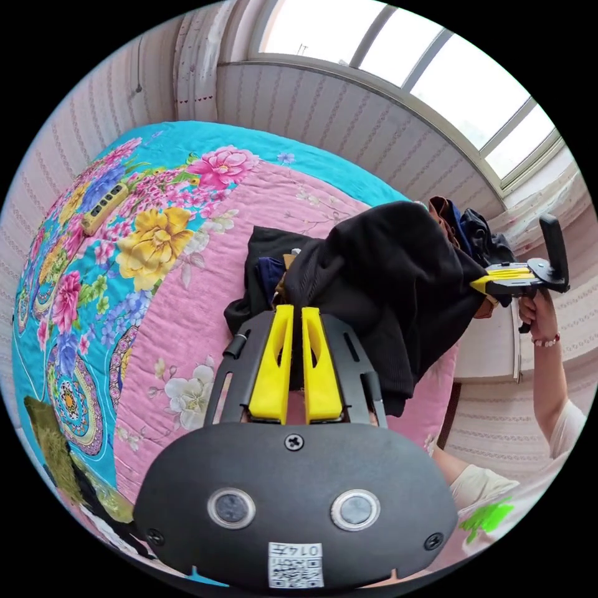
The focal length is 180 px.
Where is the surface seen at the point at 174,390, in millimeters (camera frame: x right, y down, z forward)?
(-228, 153, 241)

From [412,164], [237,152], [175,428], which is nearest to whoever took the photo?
[175,428]

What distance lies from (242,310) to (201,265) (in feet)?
0.459

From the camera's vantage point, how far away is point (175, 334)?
268 mm

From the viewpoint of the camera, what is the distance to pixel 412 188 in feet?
2.969

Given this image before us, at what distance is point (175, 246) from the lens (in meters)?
0.312

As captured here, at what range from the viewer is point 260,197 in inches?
15.68

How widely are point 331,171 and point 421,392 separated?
28.21 inches

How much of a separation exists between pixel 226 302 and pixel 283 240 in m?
0.162

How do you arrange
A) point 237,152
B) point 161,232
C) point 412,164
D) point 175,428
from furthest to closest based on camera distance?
point 412,164, point 237,152, point 161,232, point 175,428

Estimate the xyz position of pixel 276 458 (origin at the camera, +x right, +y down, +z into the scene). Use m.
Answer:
(-0.008, 0.048, 0.042)

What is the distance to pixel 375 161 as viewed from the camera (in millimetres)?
837

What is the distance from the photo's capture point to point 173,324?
272 mm

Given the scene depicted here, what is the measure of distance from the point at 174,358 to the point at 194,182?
46.4 centimetres

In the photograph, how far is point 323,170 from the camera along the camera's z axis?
478mm

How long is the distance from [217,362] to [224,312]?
8.8cm

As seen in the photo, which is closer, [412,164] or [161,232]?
[161,232]

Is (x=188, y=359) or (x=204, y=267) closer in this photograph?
(x=188, y=359)

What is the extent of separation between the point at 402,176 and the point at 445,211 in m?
0.912

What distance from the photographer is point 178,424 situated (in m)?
0.225

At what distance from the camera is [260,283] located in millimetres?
275

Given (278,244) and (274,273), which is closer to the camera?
(274,273)

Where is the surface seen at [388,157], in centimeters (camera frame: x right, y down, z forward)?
(54.6, -92.4, 78.2)
